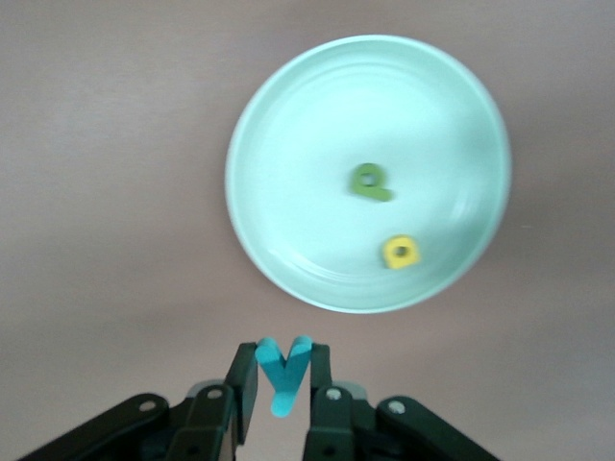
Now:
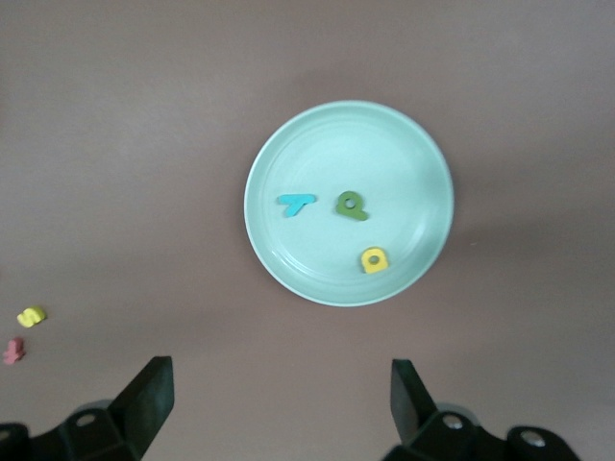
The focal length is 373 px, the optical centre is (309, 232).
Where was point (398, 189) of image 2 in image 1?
[431, 158]
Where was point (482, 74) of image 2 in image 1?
out of view
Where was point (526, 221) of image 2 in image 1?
[597, 193]
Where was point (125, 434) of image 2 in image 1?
on the gripper
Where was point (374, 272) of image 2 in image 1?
[401, 267]
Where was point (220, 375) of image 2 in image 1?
hidden
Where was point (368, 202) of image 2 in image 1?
[392, 176]
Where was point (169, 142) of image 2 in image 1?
[122, 106]
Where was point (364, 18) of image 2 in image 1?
out of view
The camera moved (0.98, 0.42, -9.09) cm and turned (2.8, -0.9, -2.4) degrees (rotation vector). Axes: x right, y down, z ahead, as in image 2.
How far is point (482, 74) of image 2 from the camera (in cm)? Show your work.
Match in image 1: out of view, so can't triangulate
Depth by eye ≈ 34.2 cm
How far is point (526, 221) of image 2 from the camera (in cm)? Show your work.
Match in image 1: (597, 193)
Lens distortion: small
Without the rotation = (597, 193) rotated by (-2.8, 0.9, 2.4) degrees = (607, 223)
Shift in x = 607 − 526 = 81 px
Pixels from centre = 607 − 309 = 298 px
Depth = (focal length × move right − pixels from centre × move ahead) / shift = (373 × 0.98 − 298 × (-9.09)) / 81 = (365.54 − (-2708.82)) / 81 = 3074.36 / 81 = 38.0 cm
